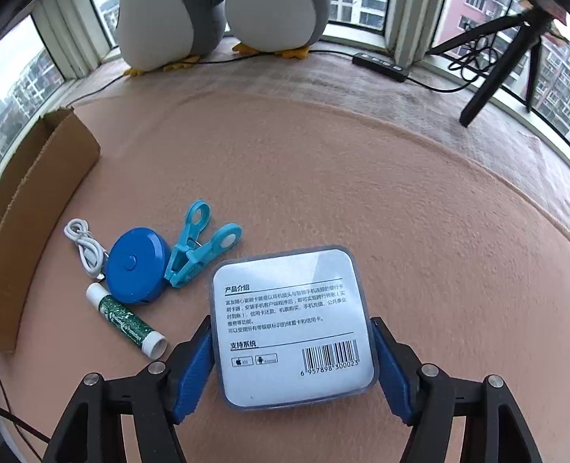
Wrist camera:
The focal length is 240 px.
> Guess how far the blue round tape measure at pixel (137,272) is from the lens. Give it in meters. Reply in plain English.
Around 0.13 metres.
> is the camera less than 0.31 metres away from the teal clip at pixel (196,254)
Yes
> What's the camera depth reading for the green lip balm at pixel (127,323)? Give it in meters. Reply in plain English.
I'd estimate 0.11 metres.
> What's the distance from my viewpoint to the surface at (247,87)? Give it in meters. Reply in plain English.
0.22 metres from the camera.
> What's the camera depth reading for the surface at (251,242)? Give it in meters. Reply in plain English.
The depth is 0.14 metres.
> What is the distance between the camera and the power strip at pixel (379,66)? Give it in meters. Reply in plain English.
It's 0.22 metres away.
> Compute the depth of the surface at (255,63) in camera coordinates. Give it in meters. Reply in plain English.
0.25 metres from the camera.
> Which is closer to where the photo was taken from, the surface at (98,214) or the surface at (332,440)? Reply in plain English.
The nearer one is the surface at (332,440).
